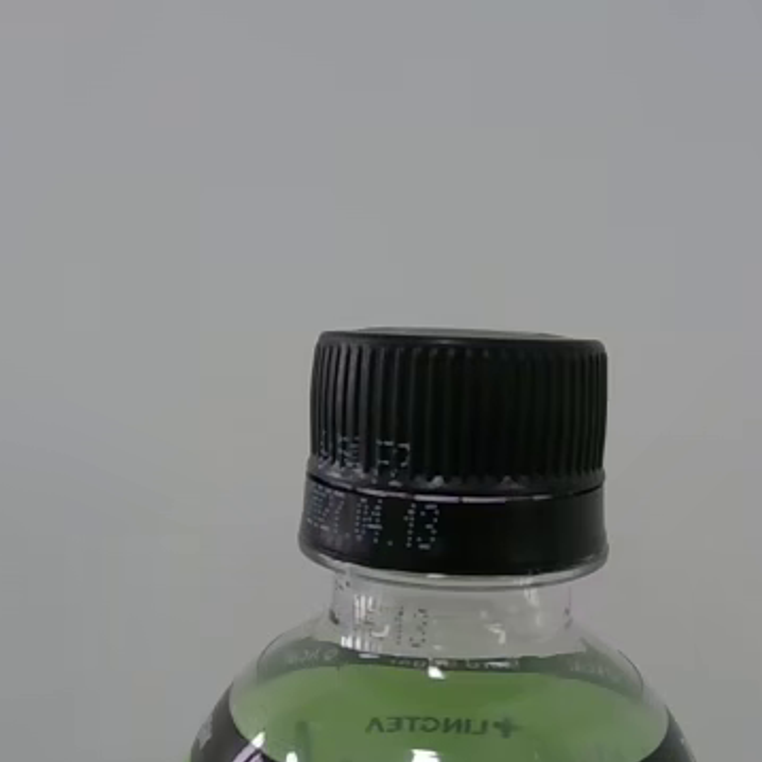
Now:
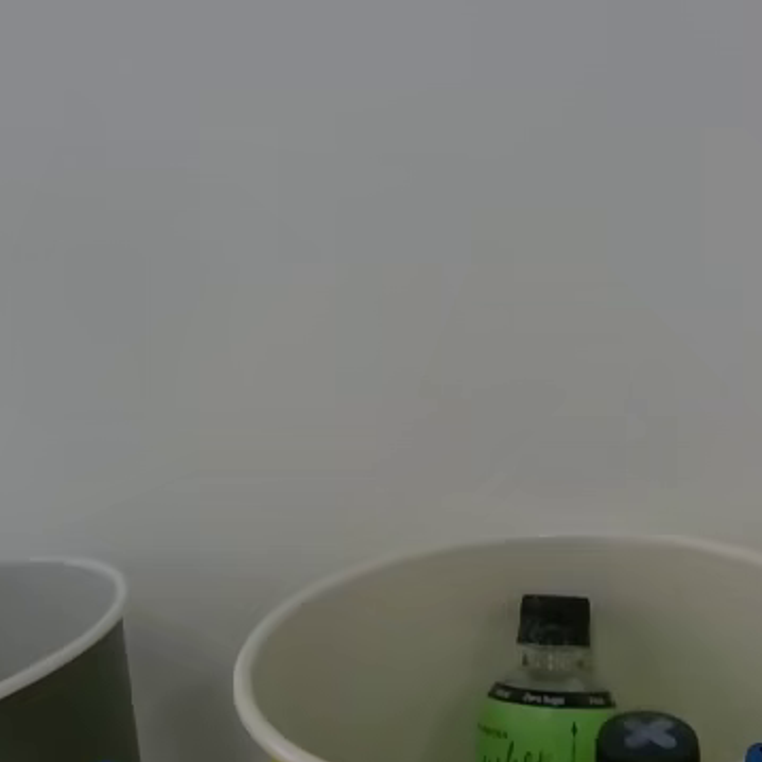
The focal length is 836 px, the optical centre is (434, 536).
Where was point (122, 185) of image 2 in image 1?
[46, 488]
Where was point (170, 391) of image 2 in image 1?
[84, 750]
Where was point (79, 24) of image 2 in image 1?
[11, 281]
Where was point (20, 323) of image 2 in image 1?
out of view
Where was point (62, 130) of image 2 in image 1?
out of view
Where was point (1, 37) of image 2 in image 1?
out of view
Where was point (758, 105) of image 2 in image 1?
out of view
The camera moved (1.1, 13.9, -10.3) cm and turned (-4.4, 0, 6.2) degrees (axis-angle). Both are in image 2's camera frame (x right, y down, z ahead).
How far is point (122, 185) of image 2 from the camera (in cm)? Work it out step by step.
Same point in image 1: (46, 488)
Lens distortion: small
Corrected for the turn = (46, 488) rotated by (4.4, 0, -6.2) degrees = (37, 466)
Shift in y = 466 − 185 = 281 px
Pixels from centre = 466 − 536 = -70 px
Depth = (focal length × move down − pixels from centre × move ahead) ÷ shift = (836 × 13.9 − (-70) × (-10.3)) ÷ 281 = (11620.4 − 721) ÷ 281 = 10899.4 ÷ 281 = 38.8 cm
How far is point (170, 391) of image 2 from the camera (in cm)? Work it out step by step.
Same point in image 1: (84, 750)
Lens distortion: small
Corrected for the turn = (84, 750) rotated by (4.4, 0, -6.2) degrees = (112, 719)
Shift in y = 719 − 391 = 328 px
Pixels from centre = 719 − 536 = 183 px
Depth = (focal length × move down − pixels from centre × move ahead) ÷ shift = (836 × 13.9 − 183 × (-10.3)) ÷ 328 = (11620.4 − (-1884.9)) ÷ 328 = 13505.3 ÷ 328 = 41.2 cm
